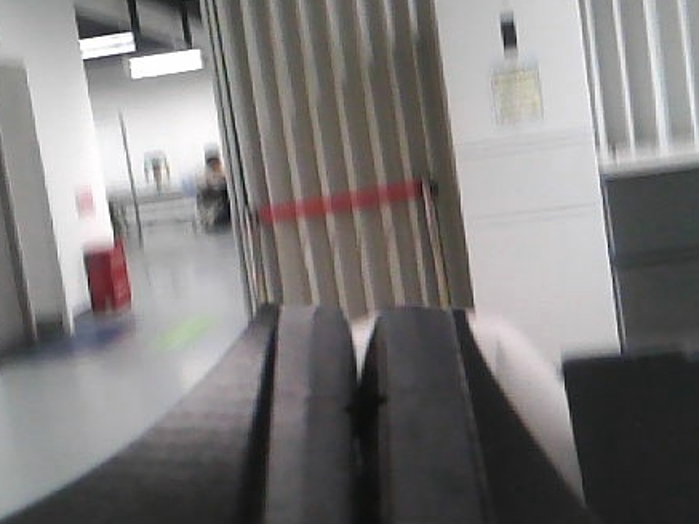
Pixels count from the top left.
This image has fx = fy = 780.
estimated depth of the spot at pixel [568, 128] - 11 ft
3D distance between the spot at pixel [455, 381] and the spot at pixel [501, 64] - 11 ft
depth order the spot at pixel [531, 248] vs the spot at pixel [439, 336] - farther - the spot at pixel [531, 248]
